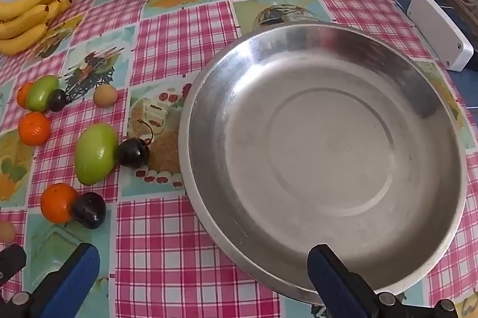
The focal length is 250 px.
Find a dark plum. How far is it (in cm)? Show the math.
Pixel: (133, 151)
Edges: (127, 139), (149, 156)
Size in pixels = sqrt((149 - 127)^2 + (156 - 139)^2) = 28 px
Real size ≈ 2.3 cm
Distance = focal length * real size / size in pixels = 250 * 2.3 / 28 = 20.5 cm
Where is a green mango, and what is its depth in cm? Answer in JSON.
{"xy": [96, 153], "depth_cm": 19.0}
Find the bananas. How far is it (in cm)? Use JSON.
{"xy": [27, 16], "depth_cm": 32.6}
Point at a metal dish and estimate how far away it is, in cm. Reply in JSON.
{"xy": [322, 149], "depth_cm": 18.3}
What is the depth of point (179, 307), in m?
0.16
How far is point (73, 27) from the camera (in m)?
0.35
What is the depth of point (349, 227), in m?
0.16
